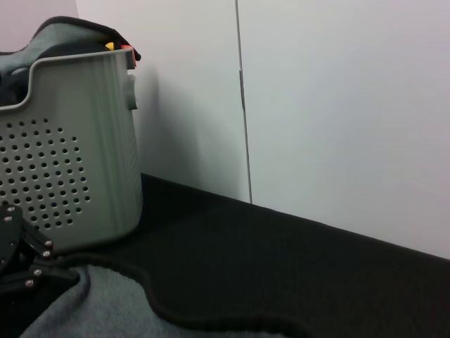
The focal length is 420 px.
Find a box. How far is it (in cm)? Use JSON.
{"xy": [70, 154], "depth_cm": 41.3}
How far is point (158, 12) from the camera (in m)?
0.602
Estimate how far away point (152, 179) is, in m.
0.721
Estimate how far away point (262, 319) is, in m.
0.351
